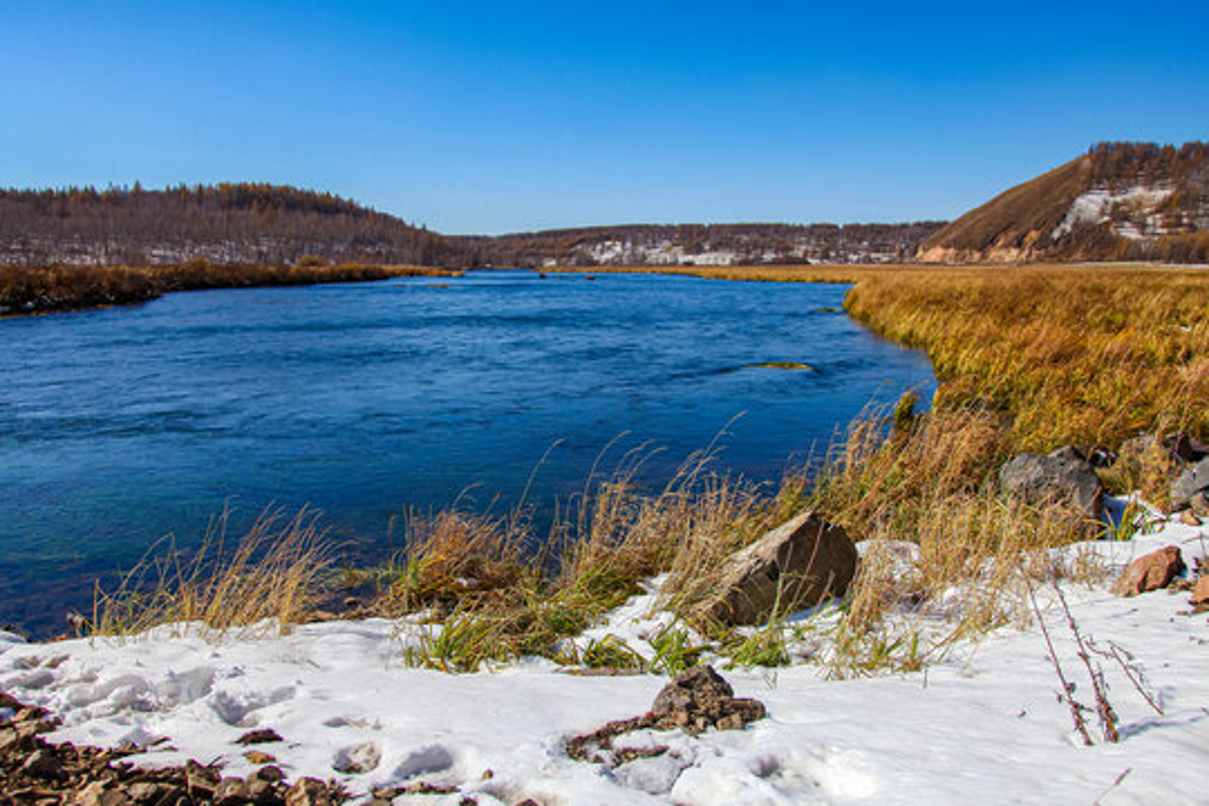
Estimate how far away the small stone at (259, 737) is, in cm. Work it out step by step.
Opposite edges: (234, 741), (282, 736)
Real span ≈ 19.9 cm
Span in pixels = √((282 − 234)² + (741 − 736)²) = 48 px
Focal length ≈ 720 px
Depth = focal length × real span / span in pixels = 720 × 19.9 / 48 = 298.5 cm
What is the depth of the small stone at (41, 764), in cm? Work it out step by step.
Opposite edges: (21, 763), (61, 763)
Real span ≈ 14.6 cm
Span in pixels = 61 − 21 = 40 px
Depth = focal length × real span / span in pixels = 720 × 14.6 / 40 = 262.8 cm
